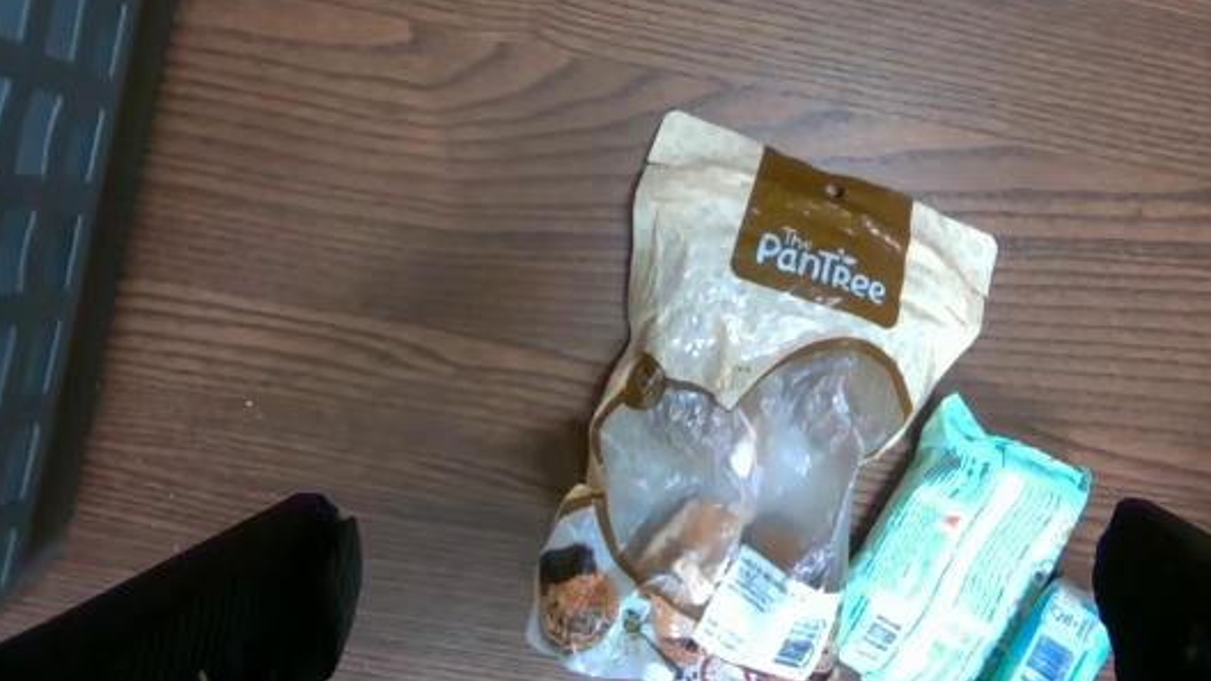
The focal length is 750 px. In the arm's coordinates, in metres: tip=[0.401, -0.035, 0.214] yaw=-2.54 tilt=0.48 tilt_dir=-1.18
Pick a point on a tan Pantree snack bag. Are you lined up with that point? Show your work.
Tan Pantree snack bag: at (810, 283)
Spot straight below the gripper: (649, 369)
Offset right in the image: about 0.061 m
Offset up in the image: about 0.033 m
Image right, in the arm's axes = (cos(yaw), sin(yaw)) = (cos(-2.54), sin(-2.54)) = (-0.824, -0.566)
Image up, in the arm's axes = (-sin(yaw), cos(yaw)) = (0.566, -0.824)
Move = offset right * image right + offset up * image up = 0.061 * (-0.824, -0.566) + 0.033 * (0.566, -0.824) = (-0.032, -0.062) m
New position = tip + move = (0.401, -0.035) + (-0.032, -0.062) = (0.369, -0.097) m
Distance to move = sqrt((-0.032)^2 + (-0.062)^2) = 0.070 m
Lined up (within 0.02 m)? 0.070 >= 0.02, so no
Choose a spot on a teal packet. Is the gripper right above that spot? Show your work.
Teal packet: at (985, 507)
Spot straight below the gripper: (649, 369)
Offset right in the image: about 0.136 m
Offset up in the image: about -0.057 m
Image right, in the arm's axes = (cos(yaw), sin(yaw)) = (cos(-2.54), sin(-2.54)) = (-0.824, -0.566)
Image up, in the arm's axes = (-sin(yaw), cos(yaw)) = (0.566, -0.824)
Move = offset right * image right + offset up * image up = 0.136 * (-0.824, -0.566) + (-0.057) * (0.566, -0.824) = (-0.144, -0.030) m
New position = tip + move = (0.401, -0.035) + (-0.144, -0.030) = (0.257, -0.065) m
Distance to move = sqrt((-0.144)^2 + (-0.030)^2) = 0.147 m
Lined up (within 0.02 m)? 0.147 >= 0.02, so no
